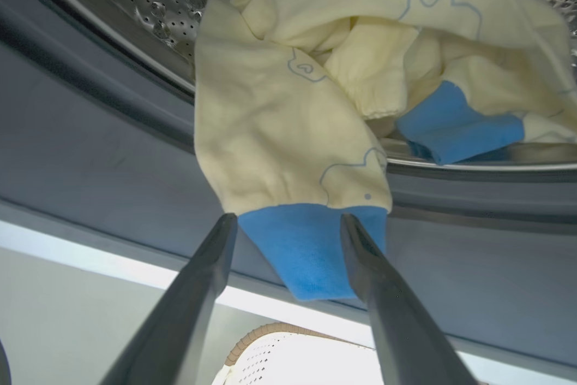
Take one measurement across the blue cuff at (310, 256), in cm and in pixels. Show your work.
Physical size ≈ 4.6 cm
Opposite edges: (308, 300), (313, 203)
Size in pixels = √((313 - 308)² + (300 - 203)²) = 97 px
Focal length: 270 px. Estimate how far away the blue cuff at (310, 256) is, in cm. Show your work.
Depth = focal length × physical size / size in pixels = 270 × 4.6 / 97 = 12.8 cm
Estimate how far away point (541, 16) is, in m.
0.137
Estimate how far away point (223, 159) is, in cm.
14.1
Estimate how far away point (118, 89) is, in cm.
12.6
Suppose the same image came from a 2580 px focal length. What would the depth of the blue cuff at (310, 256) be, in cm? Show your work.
Depth = focal length × physical size / size in pixels = 2580 × 4.6 / 97 = 122.4 cm
